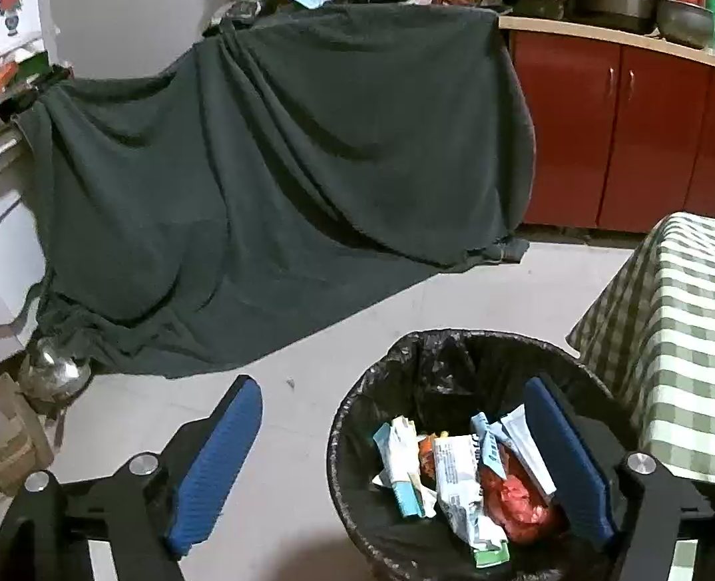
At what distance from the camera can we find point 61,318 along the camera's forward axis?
39.22 inches

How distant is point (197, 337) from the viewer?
1.131 meters

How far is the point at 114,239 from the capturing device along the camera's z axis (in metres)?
1.087

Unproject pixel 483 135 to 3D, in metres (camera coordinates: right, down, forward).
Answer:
(0.375, -0.468, 1.134)

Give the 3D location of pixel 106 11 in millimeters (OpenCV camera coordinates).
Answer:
(-1448, -1513, 1571)

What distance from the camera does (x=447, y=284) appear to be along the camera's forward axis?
123.0 cm

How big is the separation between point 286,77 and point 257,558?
128.0cm

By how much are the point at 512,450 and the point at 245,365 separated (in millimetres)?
868

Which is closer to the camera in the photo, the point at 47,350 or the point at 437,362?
the point at 437,362

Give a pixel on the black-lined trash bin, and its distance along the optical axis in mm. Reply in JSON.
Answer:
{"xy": [375, 398], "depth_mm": 316}

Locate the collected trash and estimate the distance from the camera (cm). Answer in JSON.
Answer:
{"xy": [461, 478], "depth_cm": 28.7}

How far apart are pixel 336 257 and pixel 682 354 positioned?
1.192 m

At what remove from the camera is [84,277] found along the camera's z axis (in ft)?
3.473

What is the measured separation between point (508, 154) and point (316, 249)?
69.1cm

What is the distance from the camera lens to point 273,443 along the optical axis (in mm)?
858

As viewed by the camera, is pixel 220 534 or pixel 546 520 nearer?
pixel 546 520

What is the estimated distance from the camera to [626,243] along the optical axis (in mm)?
1291

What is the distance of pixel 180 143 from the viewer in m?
1.232

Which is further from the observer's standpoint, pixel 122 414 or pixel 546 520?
pixel 122 414
